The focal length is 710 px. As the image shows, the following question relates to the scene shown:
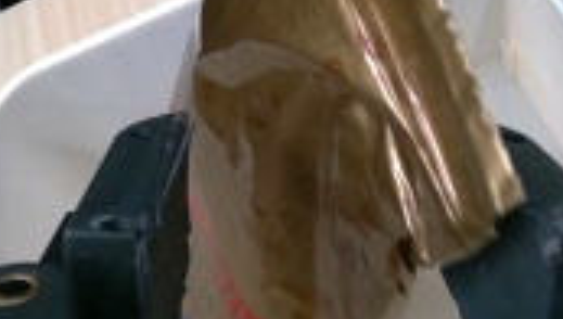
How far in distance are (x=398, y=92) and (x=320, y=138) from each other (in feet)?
0.049

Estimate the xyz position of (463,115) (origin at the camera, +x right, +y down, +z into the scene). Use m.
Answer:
(0.019, -0.005, 0.075)

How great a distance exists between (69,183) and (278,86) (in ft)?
0.531

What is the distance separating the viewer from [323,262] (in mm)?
97

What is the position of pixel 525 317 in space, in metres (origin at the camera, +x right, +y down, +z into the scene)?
(0.026, 0.017, 0.079)

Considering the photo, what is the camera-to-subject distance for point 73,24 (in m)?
0.364

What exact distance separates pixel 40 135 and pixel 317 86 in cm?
16.1

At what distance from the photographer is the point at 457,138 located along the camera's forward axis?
75 millimetres

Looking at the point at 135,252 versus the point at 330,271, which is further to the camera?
the point at 330,271

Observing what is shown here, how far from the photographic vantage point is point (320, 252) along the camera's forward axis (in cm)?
9.7

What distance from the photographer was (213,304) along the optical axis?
15.7cm

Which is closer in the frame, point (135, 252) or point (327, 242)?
point (135, 252)

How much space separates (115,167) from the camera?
0.283 feet

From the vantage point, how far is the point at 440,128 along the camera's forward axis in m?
0.075

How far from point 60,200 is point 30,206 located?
16mm

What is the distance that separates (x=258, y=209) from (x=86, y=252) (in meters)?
0.043

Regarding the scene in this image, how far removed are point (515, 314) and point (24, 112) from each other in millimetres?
173

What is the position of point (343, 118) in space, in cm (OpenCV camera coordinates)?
(0.7, -0.5, 8.2)

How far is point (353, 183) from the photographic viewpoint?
0.085 meters

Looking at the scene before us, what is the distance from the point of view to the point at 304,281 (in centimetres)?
10.7
